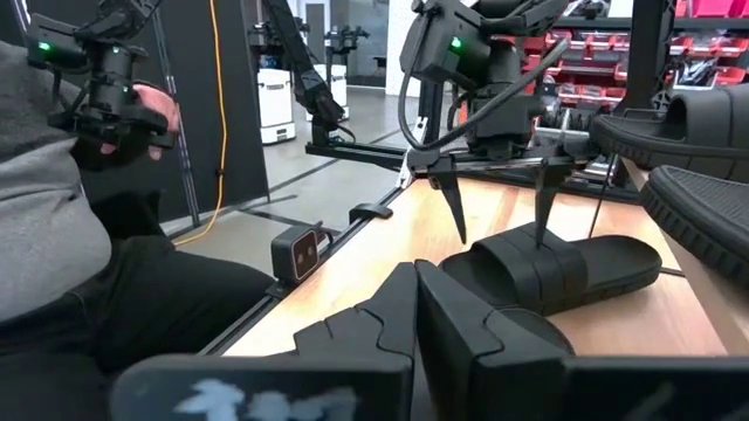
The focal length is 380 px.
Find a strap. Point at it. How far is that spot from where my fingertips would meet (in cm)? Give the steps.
Where the fingertips would meet: at (413, 275), depth: about 10.9 cm
Strap: at (547, 269), depth: about 34.8 cm
Ahead = object depth - fingertip depth = 34.8 - 10.9 = 23.9 cm
Right of the fingertips: about 14.7 cm
Down from the fingertips: about 3.6 cm
Total distance = sqrt(ahead^2 + right^2 + down^2) = sqrt(23.9^2 + 14.7^2 + 3.6^2) = 28.3 cm
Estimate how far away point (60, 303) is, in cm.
41.0
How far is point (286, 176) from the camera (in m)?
2.72
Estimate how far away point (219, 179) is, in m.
2.05
